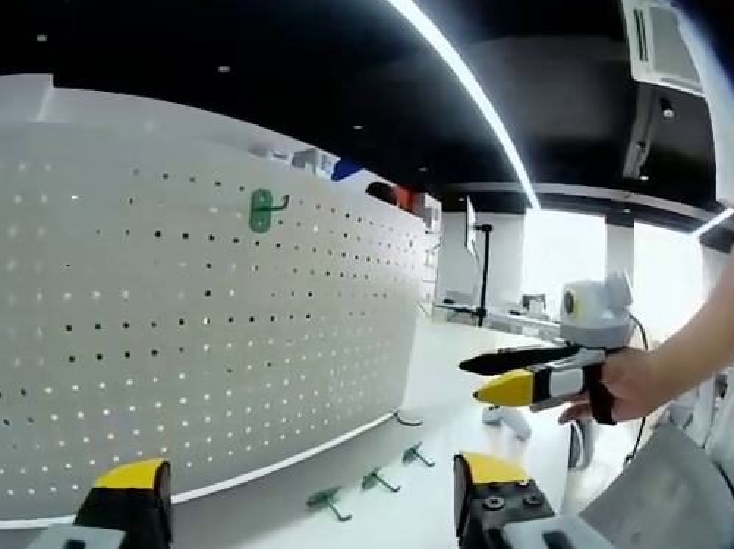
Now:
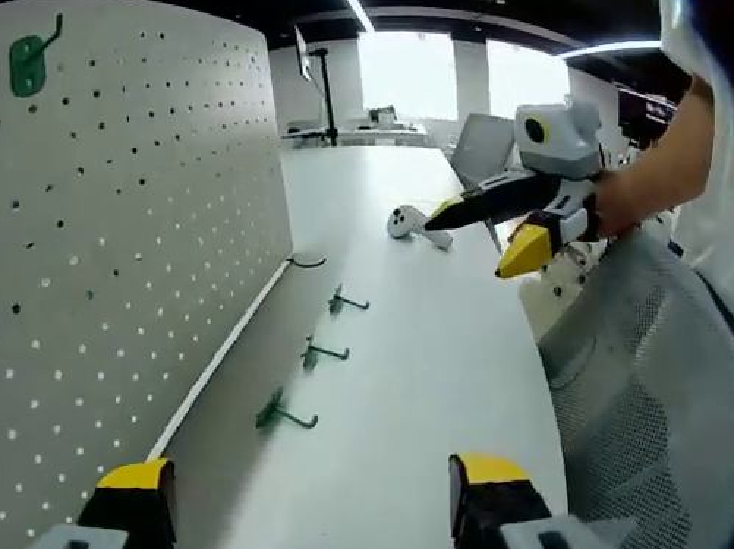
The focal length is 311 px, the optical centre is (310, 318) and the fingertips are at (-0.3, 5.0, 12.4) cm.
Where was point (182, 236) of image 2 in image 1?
[320, 362]
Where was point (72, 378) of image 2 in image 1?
[189, 408]
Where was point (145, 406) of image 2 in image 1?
[224, 456]
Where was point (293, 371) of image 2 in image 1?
[353, 484]
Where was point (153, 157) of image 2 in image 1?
[320, 301]
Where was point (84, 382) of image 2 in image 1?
[194, 415]
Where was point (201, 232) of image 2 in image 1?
[334, 365]
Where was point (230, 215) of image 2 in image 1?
[360, 362]
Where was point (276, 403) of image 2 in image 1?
[328, 496]
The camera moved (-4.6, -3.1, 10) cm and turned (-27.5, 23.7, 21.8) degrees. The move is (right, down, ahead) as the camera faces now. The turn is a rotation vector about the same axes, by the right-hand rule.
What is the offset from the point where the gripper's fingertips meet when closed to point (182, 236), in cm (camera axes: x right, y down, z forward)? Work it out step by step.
Match in image 1: (320, 362)
Lens distortion: too large to triangulate
Depth by eye ~ 25.1 cm
Right of the camera ~ -11.3 cm
Down from the camera ~ -7.3 cm
From the fingertips = (right, down, depth) - fingertips = (-11.3, -7.3, 25.1) - (-0.3, 5.0, 12.4) = (-11.0, -12.3, 12.7) cm
Between the fingers? no
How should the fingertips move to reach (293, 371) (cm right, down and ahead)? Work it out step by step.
Match in image 1: (353, 484)
Lens distortion: too large to triangulate
Depth by eye ~ 30.8 cm
Right of the camera = (x - centre x) * depth / focal length = (293 - 310) * 30.8 / 311 = -1.7 cm
Down from the camera = (y - centre y) * depth / focal length = (371 - 318) * 30.8 / 311 = 5.2 cm
From the fingertips = (right, down, depth) - fingertips = (-1.7, 5.2, 30.8) - (-0.3, 5.0, 12.4) = (-1.4, 0.2, 18.4) cm
Between the fingers? no
